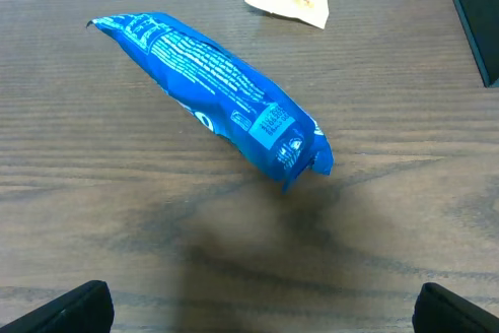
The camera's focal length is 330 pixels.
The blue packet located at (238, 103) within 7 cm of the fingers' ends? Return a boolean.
false

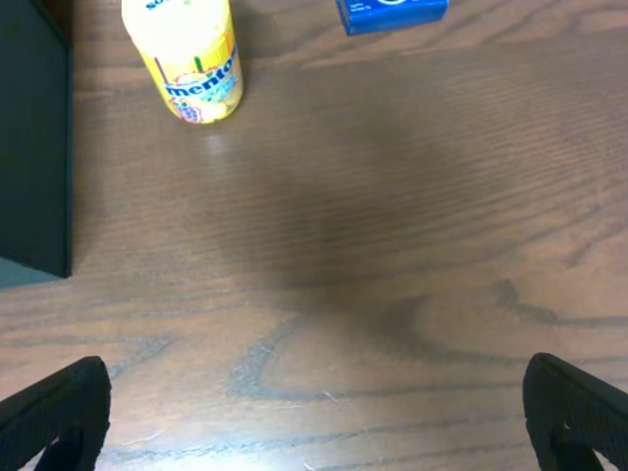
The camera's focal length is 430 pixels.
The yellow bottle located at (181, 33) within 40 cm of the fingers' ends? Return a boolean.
true

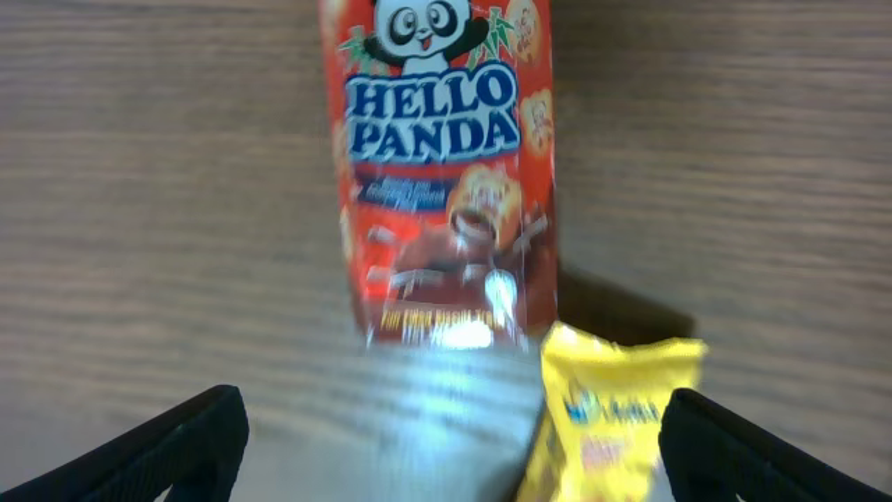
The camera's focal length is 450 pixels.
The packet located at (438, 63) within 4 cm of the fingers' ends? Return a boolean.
false

